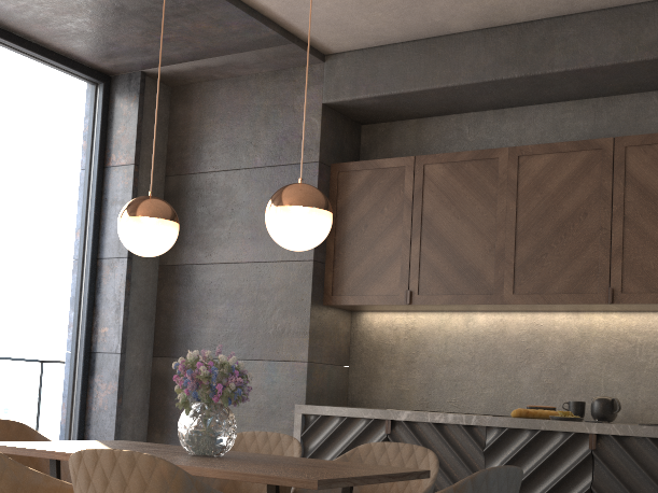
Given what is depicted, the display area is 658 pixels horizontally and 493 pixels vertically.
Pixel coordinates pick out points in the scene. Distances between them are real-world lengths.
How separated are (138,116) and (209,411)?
3.18 meters

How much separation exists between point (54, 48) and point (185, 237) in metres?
1.39

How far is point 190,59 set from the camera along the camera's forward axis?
589cm

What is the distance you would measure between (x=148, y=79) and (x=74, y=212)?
1.00 meters

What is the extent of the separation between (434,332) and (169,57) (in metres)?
2.31

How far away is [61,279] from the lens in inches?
231

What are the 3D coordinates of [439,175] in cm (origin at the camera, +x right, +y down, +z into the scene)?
(63, -40, 545)

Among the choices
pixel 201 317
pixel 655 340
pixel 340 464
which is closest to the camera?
pixel 340 464

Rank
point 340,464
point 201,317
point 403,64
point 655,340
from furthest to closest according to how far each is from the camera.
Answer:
point 201,317 → point 403,64 → point 655,340 → point 340,464

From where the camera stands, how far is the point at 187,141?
627 centimetres

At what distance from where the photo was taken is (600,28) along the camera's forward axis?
4964 mm

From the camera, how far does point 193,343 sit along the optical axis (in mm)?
5989

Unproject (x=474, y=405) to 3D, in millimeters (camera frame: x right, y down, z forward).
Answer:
(843, 921, 5476)

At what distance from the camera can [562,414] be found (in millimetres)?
4790

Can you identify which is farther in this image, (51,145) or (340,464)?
(51,145)

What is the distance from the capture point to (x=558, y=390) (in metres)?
5.24

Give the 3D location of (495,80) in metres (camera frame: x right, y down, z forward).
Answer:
(0.90, -0.89, 5.22)

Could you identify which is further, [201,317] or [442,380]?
[201,317]

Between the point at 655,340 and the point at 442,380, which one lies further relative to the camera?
the point at 442,380

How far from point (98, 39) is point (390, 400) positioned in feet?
9.03

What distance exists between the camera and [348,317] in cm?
596

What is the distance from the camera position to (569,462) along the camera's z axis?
4590 millimetres

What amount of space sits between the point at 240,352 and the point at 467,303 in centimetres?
146
